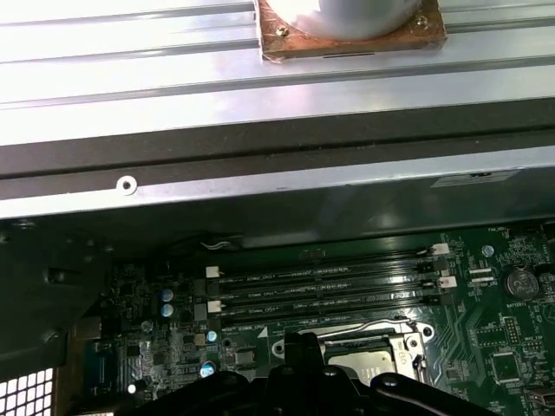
Which is nearer to the camera, would you say: point x=279, y=44 or point x=399, y=207? -> point x=399, y=207
Estimate depth: point x=136, y=73. No need to be exact. -> 11 in
Of point x=13, y=124 and point x=357, y=149, is the latter farther from the camera? Yes or no? -> no
camera to point x=515, y=29 distance pls
No need to be exact. -> 12 in
